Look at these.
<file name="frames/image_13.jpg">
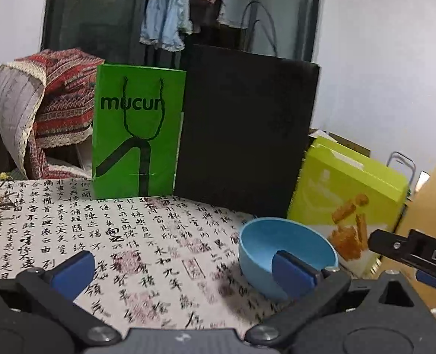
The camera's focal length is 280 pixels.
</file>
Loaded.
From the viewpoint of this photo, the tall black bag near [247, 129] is 55 centimeters away.
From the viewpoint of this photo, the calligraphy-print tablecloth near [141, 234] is 46 centimeters away.
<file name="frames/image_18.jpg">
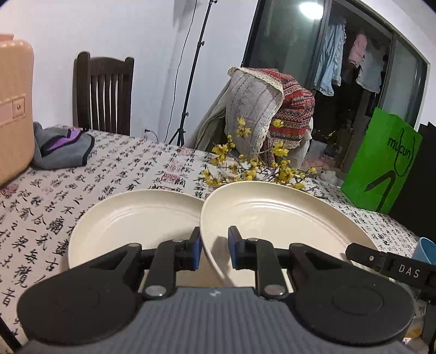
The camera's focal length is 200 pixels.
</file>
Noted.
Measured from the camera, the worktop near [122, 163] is 38 centimeters away.
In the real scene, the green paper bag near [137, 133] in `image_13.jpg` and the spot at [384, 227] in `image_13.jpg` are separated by 49 centimeters, point to point.
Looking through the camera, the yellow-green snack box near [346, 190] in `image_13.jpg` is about 47 centimeters away.
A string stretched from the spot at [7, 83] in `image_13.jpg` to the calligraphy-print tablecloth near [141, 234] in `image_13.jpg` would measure 88 centimeters.
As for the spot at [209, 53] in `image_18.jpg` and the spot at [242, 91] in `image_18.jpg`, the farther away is the spot at [209, 53] in `image_18.jpg`.
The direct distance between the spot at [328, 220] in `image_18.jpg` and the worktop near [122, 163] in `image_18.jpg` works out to 37 centimeters.
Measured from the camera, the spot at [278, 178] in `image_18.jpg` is 37 centimeters away.
